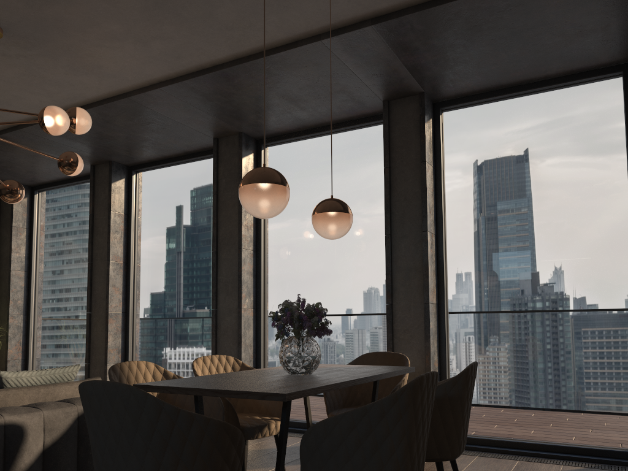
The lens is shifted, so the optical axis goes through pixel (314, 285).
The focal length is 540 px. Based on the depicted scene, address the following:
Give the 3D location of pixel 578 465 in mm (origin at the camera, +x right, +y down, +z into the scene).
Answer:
(1917, 1309, 3924)

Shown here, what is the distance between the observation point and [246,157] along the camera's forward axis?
18.3 ft

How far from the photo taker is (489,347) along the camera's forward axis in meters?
4.51

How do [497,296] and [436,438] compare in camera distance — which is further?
[497,296]

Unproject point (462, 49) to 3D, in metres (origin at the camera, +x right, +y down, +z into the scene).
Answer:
(1.07, -1.71, 3.93)

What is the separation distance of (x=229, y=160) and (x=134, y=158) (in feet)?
4.78

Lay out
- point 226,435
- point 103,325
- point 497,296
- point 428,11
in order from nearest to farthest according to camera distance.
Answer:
point 226,435 < point 428,11 < point 497,296 < point 103,325

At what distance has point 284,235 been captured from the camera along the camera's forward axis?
18.2ft

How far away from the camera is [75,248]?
23.4 ft

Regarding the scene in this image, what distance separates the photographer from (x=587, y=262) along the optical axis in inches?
165

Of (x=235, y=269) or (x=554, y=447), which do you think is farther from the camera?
(x=235, y=269)

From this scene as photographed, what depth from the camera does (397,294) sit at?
15.2 ft

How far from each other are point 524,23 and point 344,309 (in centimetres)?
275

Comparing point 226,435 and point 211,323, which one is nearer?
point 226,435

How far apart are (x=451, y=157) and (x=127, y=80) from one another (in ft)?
9.26

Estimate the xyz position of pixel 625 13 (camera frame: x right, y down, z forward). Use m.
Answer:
(2.00, -1.75, 3.49)

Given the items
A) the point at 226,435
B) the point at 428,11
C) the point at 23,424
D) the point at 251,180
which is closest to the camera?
the point at 226,435

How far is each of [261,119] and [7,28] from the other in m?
2.21

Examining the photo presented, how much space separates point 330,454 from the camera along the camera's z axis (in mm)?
1960

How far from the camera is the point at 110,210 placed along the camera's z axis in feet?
21.0

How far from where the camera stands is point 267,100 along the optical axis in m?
4.77

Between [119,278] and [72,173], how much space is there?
2394 millimetres

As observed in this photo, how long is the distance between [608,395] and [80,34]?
15.2ft
